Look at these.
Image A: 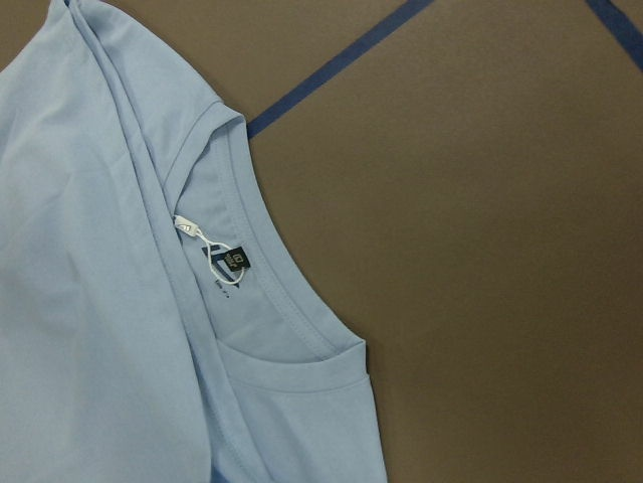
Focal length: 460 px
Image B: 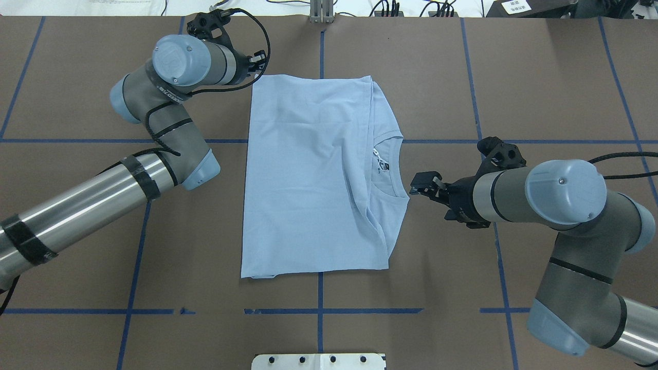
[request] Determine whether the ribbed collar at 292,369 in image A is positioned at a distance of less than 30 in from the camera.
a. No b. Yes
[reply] b.
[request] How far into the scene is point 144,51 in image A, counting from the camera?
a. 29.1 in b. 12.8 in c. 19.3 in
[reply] b.
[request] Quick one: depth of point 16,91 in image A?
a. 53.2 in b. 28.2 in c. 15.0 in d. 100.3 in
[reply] c.
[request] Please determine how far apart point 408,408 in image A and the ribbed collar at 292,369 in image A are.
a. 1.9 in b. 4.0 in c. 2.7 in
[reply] c.
